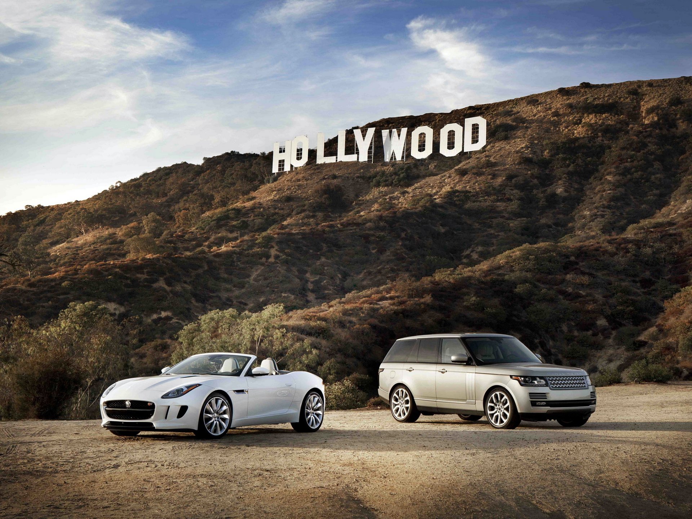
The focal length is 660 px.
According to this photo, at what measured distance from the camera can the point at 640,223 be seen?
2306 inches

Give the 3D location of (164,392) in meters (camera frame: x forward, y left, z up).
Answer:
(10.14, 2.78, -2.04)

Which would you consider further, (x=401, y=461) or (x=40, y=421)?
(x=40, y=421)

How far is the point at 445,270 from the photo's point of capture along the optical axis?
169 ft

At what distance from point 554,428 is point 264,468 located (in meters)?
7.09

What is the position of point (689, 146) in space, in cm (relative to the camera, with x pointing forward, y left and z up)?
(7700, -4007, 1315)

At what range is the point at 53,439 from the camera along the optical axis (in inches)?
414

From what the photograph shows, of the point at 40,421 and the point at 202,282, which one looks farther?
the point at 202,282

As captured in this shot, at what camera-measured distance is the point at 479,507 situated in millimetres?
6227

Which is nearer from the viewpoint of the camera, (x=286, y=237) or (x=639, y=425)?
(x=639, y=425)

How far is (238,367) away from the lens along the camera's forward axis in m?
11.4

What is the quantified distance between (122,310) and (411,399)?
3769 cm

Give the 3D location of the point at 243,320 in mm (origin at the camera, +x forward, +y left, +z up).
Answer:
(32125, 4993, -2957)

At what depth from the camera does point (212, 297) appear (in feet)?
173

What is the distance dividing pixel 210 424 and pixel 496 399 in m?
5.55

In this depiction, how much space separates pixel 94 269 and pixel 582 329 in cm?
3691

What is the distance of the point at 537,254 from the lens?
49.8 meters

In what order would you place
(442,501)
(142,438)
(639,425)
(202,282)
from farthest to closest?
(202,282) → (639,425) → (142,438) → (442,501)

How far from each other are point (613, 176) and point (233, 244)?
140ft

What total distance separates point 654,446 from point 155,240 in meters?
64.1

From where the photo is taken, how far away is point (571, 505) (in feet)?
21.3

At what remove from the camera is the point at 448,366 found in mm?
13586

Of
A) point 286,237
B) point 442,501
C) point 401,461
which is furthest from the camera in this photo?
point 286,237
